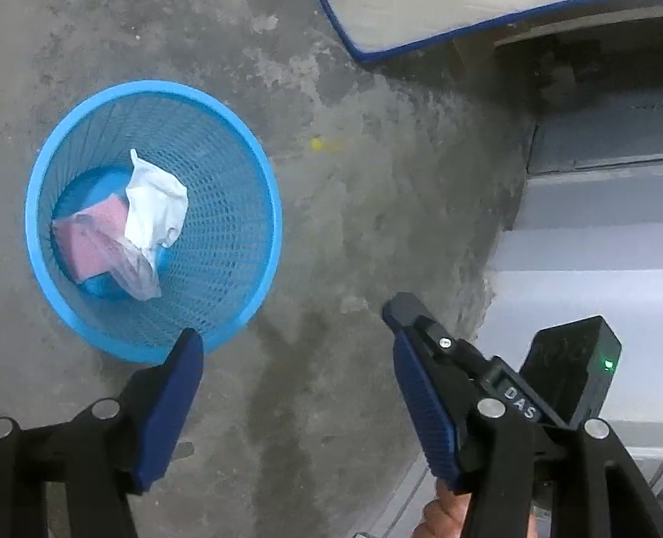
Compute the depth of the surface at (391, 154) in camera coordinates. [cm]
94.7 cm
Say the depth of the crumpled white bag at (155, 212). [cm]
42.3 cm
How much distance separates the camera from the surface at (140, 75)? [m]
0.465 m
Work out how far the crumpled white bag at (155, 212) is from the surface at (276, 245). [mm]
162 mm
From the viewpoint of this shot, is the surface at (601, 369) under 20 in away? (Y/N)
Y
